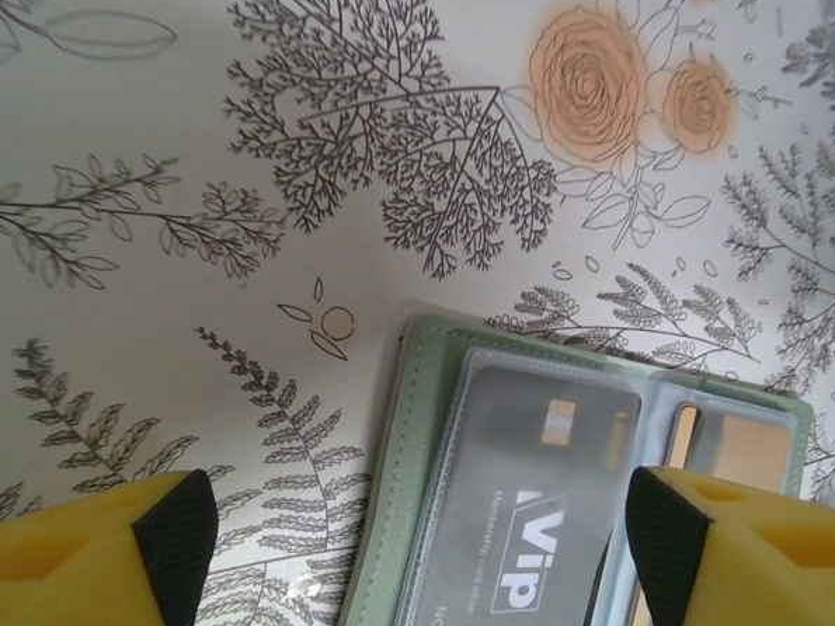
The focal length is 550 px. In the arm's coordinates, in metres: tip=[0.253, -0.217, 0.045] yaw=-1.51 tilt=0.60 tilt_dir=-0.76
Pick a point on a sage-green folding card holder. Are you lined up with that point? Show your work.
Sage-green folding card holder: at (437, 343)
Going straight down, the gripper lands at: (354, 442)
Gap right in the image ≈ 0.019 m
Gap up in the image ≈ 0.022 m
Image right, in the arm's axes = (cos(yaw), sin(yaw)) = (cos(-1.51), sin(-1.51)) = (0.061, -0.998)
Image up, in the arm's axes = (-sin(yaw), cos(yaw)) = (0.998, 0.061)
Move = gap right × image right + gap up × image up = 0.019 × (0.061, -0.998) + 0.022 × (0.998, 0.061) = (0.023, -0.018) m
Goal = tip + move = (0.253, -0.217) + (0.023, -0.018) = (0.276, -0.235) m
Length of the move = √(0.023² + (-0.018)²) = 0.029 m
Lined up (within 0.02 m)? 0.029 ≥ 0.02, so no
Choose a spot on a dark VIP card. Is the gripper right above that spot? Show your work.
Dark VIP card: at (531, 500)
Going straight down, the gripper lands at: (354, 442)
Gap right in the image ≈ 0.041 m
Gap up in the image ≈ -0.019 m
Image right, in the arm's axes = (cos(yaw), sin(yaw)) = (cos(-1.51), sin(-1.51)) = (0.061, -0.998)
Image up, in the arm's axes = (-sin(yaw), cos(yaw)) = (0.998, 0.061)
Move = gap right × image right + gap up × image up = 0.041 × (0.061, -0.998) + (-0.019) × (0.998, 0.061) = (-0.016, -0.042) m
Goal = tip + move = (0.253, -0.217) + (-0.016, -0.042) = (0.237, -0.259) m
Length of the move = √((-0.016)² + (-0.042)²) = 0.045 m
Lined up (within 0.02 m)? 0.045 ≥ 0.02, so no
